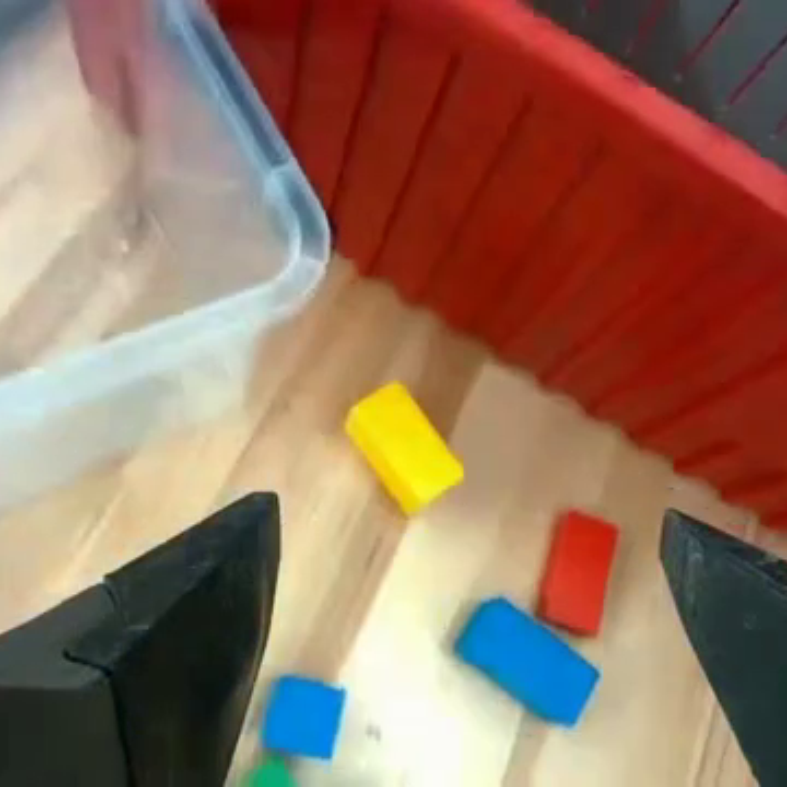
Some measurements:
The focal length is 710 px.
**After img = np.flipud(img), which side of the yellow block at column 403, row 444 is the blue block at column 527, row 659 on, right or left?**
Right.

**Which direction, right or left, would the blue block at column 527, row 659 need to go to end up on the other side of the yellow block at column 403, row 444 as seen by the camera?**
Left.

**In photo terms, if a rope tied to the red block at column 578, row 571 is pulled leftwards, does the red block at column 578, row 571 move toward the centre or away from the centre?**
Toward the centre.

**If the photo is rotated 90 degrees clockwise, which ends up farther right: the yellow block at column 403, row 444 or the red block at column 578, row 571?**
The yellow block.

